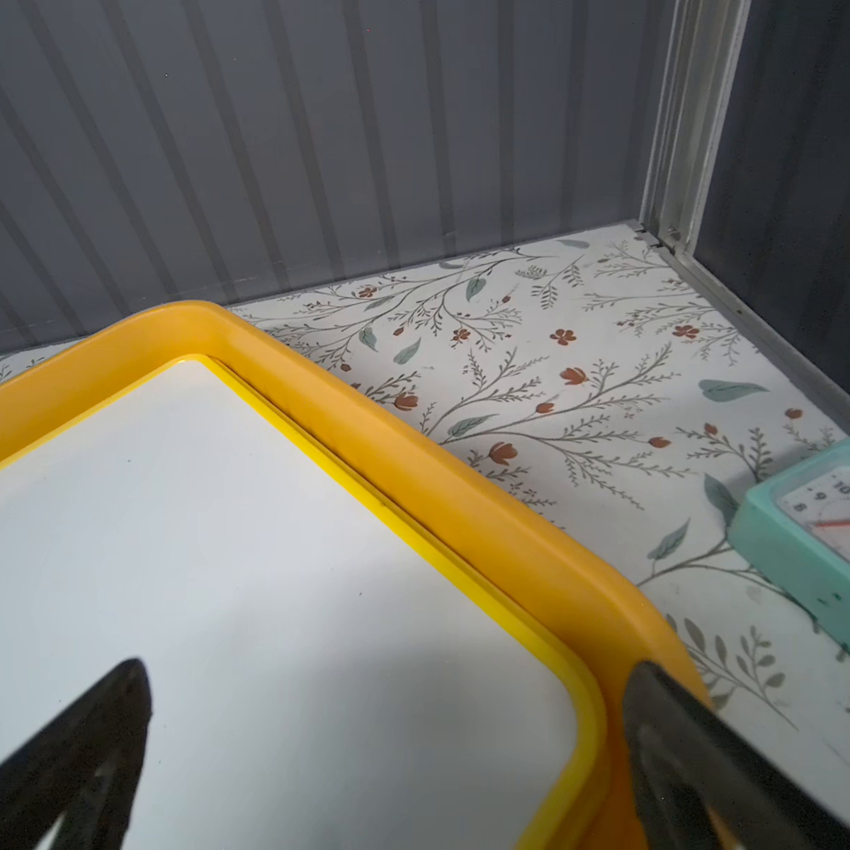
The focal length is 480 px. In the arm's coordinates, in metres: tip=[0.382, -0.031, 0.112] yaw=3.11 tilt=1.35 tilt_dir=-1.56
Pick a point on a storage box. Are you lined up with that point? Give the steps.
Storage box: at (394, 457)
Spot straight below the gripper: (429, 787)
Offset right in the image: about -0.005 m
Offset up in the image: about 0.093 m
Image right, in the arm's axes = (cos(yaw), sin(yaw)) = (cos(3.11), sin(3.11)) = (-1.000, 0.032)
Image up, in the arm's axes = (-sin(yaw), cos(yaw)) = (-0.032, -1.000)
Move = offset right * image right + offset up * image up = -0.005 * (-1.000, 0.032) + 0.093 * (-0.032, -1.000) = (0.002, -0.093) m
Goal = tip + move = (0.382, -0.031) + (0.002, -0.093) = (0.384, -0.124) m
Distance to move = sqrt(0.002^2 + (-0.093)^2) = 0.093 m
Lined up (within 0.02 m)? 0.093 >= 0.02, so no
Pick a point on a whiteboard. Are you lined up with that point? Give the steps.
Whiteboard: at (176, 574)
Spot straight below the gripper: (429, 787)
Offset right in the image: about -0.090 m
Offset up in the image: about 0.061 m
Image right, in the arm's axes = (cos(yaw), sin(yaw)) = (cos(3.11), sin(3.11)) = (-1.000, 0.032)
Image up, in the arm's axes = (-sin(yaw), cos(yaw)) = (-0.032, -1.000)
Move = offset right * image right + offset up * image up = -0.090 * (-1.000, 0.032) + 0.061 * (-0.032, -1.000) = (0.088, -0.064) m
Goal = tip + move = (0.382, -0.031) + (0.088, -0.064) = (0.470, -0.095) m
Distance to move = sqrt(0.088^2 + (-0.064)^2) = 0.109 m
Lined up (within 0.02 m)? 0.109 >= 0.02, so no
